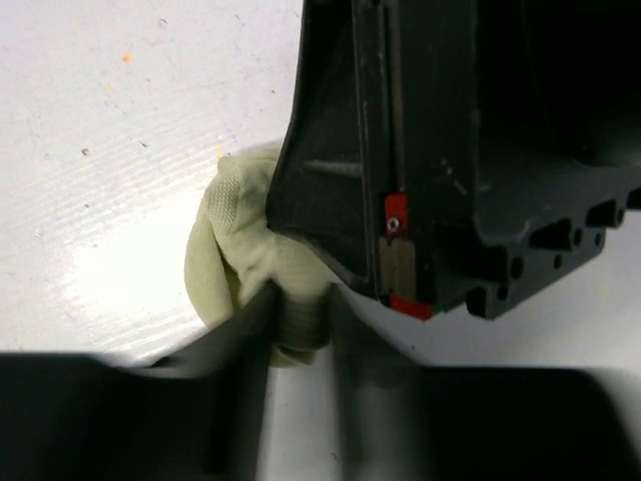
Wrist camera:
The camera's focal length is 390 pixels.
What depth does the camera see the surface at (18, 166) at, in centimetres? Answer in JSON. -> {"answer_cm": 16.6}
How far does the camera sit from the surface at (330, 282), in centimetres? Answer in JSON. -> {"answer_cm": 14.0}
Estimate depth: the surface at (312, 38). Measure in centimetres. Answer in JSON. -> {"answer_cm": 8.8}
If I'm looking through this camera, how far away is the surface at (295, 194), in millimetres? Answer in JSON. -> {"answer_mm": 120}
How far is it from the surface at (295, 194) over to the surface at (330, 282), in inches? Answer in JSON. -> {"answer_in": 1.4}
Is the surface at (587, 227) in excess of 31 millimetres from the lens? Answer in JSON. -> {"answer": true}
